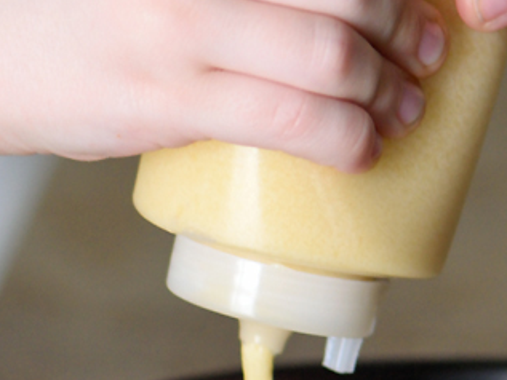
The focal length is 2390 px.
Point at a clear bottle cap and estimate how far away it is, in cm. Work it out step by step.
Position in the image: (274, 291)
Edges: (170, 267), (375, 316)
Span in pixels = sqrt((375 - 170)^2 + (316 - 267)^2) = 211 px
Actual span ≈ 4.5 cm
Distance from the camera = focal length * actual span / span in pixels = 2390 * 4.5 / 211 = 51.0 cm
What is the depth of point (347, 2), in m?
0.482
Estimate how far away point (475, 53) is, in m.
0.518
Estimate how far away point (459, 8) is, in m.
0.511
